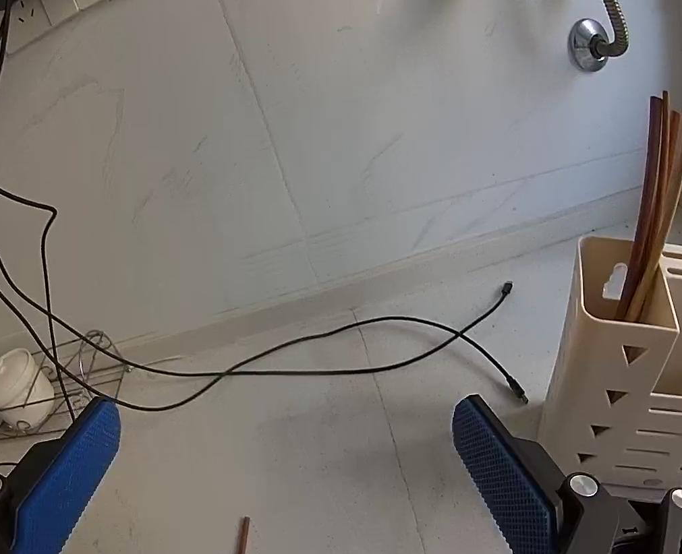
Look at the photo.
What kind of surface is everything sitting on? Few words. A pale counter against a tiled wall
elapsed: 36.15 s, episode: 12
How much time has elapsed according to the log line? The elapsed time is 36.15 s.
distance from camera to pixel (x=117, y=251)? Approximately 40.0 centimeters
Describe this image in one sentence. Two open blue gripper fingers face a pale counter with two black cables lying across it, a cream holder with chopsticks on the right and a wire rack with white crockery on the left.
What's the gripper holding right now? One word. Nothing
